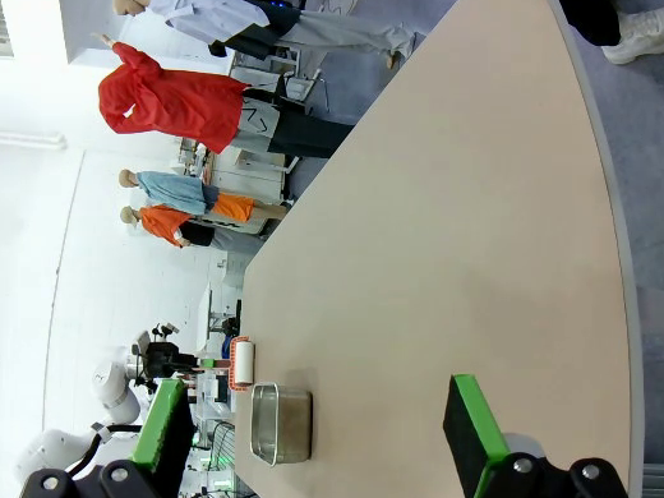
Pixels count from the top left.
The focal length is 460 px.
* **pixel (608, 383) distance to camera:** 22 cm.
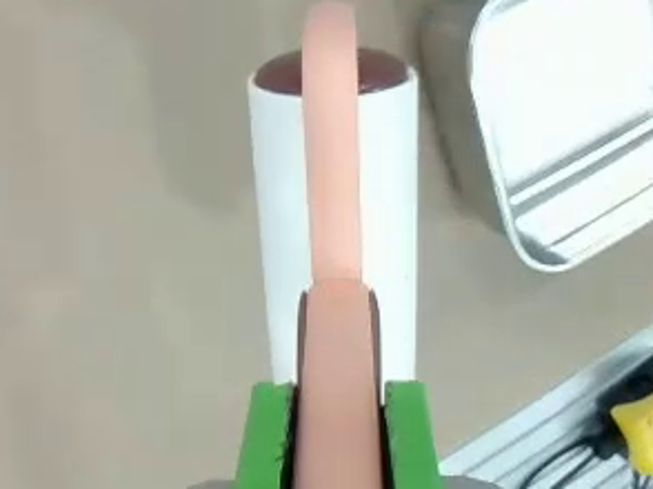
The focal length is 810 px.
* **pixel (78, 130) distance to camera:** 29 cm.
